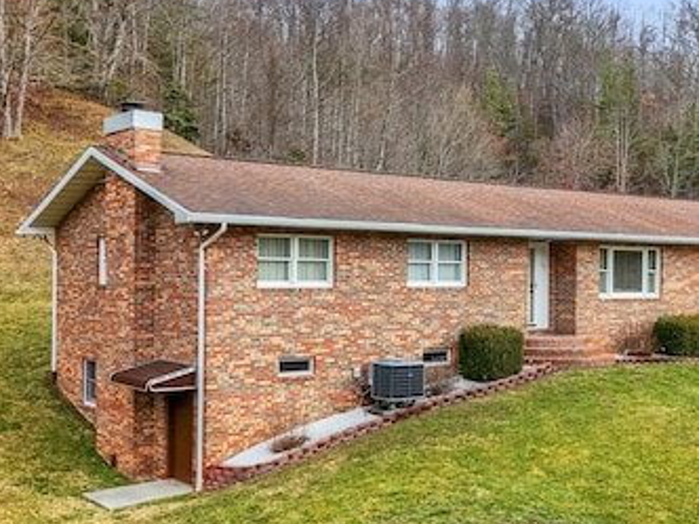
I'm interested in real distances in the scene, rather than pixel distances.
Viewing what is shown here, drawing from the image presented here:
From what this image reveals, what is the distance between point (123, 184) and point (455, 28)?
41.9 metres

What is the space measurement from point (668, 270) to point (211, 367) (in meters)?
10.6

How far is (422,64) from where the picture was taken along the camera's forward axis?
45914 mm

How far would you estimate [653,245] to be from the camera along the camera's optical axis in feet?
55.4

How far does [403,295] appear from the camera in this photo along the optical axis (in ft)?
45.8

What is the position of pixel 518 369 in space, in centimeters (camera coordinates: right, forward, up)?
(316, 1431, -200)

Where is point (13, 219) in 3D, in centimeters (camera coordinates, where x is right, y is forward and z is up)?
(-1037, 2668, 130)

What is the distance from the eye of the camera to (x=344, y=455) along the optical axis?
36.8 feet

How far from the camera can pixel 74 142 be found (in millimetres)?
33313

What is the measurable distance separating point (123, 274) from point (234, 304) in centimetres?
240

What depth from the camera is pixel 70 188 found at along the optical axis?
15671 mm

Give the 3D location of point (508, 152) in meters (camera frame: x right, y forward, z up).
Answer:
(9.49, 46.09, 6.53)

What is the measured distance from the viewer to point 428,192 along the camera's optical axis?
54.4ft

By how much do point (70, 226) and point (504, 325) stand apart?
349 inches

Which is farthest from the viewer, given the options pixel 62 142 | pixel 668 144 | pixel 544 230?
pixel 668 144

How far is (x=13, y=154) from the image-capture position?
1226 inches

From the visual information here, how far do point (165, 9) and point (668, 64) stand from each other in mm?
30836

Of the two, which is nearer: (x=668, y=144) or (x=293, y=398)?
(x=293, y=398)

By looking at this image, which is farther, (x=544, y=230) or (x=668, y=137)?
(x=668, y=137)

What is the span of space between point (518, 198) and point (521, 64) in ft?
122

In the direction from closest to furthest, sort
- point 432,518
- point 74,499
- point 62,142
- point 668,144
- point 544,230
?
point 432,518 → point 74,499 → point 544,230 → point 62,142 → point 668,144

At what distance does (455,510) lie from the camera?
27.8 feet

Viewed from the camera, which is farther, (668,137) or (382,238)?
(668,137)
